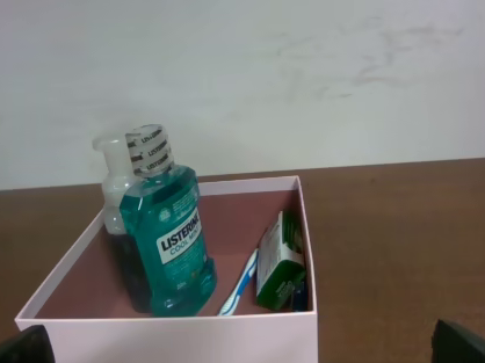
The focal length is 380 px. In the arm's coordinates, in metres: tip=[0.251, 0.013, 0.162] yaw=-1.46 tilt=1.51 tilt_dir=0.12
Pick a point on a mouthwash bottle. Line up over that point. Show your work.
Mouthwash bottle: pixel (159, 210)
Going straight down, the gripper lands: below the picture
Error right in the picture ≈ -0.064 m
Error up in the picture ≈ 0.187 m
Picture right, in the arm's axes = (cos(yaw), sin(yaw)) = (cos(-1.46), sin(-1.46)) = (0.111, -0.994)
Picture up, in the arm's axes = (-sin(yaw), cos(yaw)) = (0.994, 0.111)
Move = error right · picture right + error up · picture up = -0.064 · (0.111, -0.994) + 0.187 · (0.994, 0.111) = (0.179, 0.084) m
Goal = tip + move = (0.251, 0.013) + (0.179, 0.084) = (0.430, 0.097) m
Distance to move = √(0.179² + 0.084²) = 0.198 m
Lined up before the move (within 0.02 m)? 0.198 ≥ 0.02, so no
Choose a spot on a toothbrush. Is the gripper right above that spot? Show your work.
Toothbrush: pixel (231, 305)
Going straight down, the gripper lands: below the picture
Error right in the picture ≈ -0.022 m
Error up in the picture ≈ 0.200 m
Picture right, in the arm's axes = (cos(yaw), sin(yaw)) = (cos(-1.46), sin(-1.46)) = (0.111, -0.994)
Picture up, in the arm's axes = (-sin(yaw), cos(yaw)) = (0.994, 0.111)
Move = error right · picture right + error up · picture up = -0.022 · (0.111, -0.994) + 0.200 · (0.994, 0.111) = (0.196, 0.044) m
Goal = tip + move = (0.251, 0.013) + (0.196, 0.044) = (0.447, 0.057) m
Distance to move = √(0.196² + 0.044²) = 0.201 m
Lined up (within 0.02 m)? 0.201 ≥ 0.02, so no
